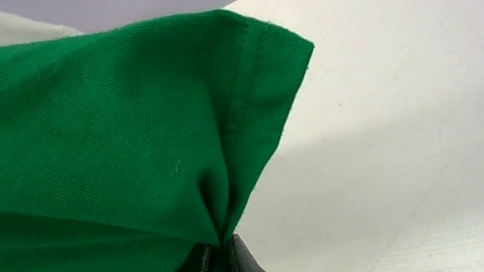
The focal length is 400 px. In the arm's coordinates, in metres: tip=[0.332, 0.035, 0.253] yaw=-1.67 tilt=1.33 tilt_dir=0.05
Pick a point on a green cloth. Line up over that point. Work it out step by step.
Green cloth: at (63, 168)
Spot straight below the gripper: (221, 235)
Offset right in the image ≈ -0.009 m
Offset up in the image ≈ 0.003 m
Image right, in the arm's axes = (cos(yaw), sin(yaw)) = (cos(-1.67), sin(-1.67)) = (-0.099, -0.995)
Image up, in the arm's axes = (-sin(yaw), cos(yaw)) = (0.995, -0.099)
Move = offset right * image right + offset up * image up = -0.009 * (-0.099, -0.995) + 0.003 * (0.995, -0.099) = (0.004, 0.009) m
New position = tip + move = (0.332, 0.035) + (0.004, 0.009) = (0.336, 0.044) m
Distance to move = sqrt(0.004^2 + 0.009^2) = 0.010 m
Lined up before moving (within 0.02 m)? 0.010 < 0.02, so yes
